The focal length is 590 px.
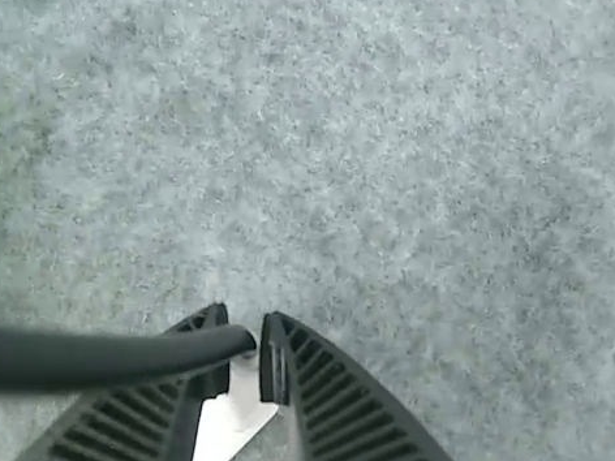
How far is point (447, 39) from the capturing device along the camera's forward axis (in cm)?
21.6

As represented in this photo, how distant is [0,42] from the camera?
7.30 inches

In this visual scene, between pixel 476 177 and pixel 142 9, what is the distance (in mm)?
127

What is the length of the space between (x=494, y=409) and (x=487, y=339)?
0.022m

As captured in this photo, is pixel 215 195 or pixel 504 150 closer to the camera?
pixel 215 195

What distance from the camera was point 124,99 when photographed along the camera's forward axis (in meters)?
0.188

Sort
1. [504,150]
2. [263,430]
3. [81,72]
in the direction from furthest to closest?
1. [504,150]
2. [81,72]
3. [263,430]

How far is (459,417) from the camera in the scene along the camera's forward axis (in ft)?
0.600

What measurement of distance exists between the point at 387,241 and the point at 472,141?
0.049 meters

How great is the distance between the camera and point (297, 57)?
0.667 feet

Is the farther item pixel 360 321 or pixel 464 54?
pixel 464 54

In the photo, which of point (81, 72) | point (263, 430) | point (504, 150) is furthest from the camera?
point (504, 150)

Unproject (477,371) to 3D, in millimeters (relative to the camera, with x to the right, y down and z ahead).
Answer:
(54, 45, 188)

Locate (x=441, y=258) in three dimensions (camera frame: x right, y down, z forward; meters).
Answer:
(0.044, 0.009, 0.195)

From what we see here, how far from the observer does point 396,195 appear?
197 millimetres

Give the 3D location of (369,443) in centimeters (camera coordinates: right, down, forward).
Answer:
(1.0, 3.3, 9.2)

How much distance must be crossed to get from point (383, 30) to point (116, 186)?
109 millimetres

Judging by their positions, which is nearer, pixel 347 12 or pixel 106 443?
pixel 106 443

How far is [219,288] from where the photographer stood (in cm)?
17.9

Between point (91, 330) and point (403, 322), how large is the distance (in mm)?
95

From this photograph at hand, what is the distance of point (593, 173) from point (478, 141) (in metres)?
0.043

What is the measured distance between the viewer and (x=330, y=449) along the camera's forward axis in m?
0.092

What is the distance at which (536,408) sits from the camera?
188mm
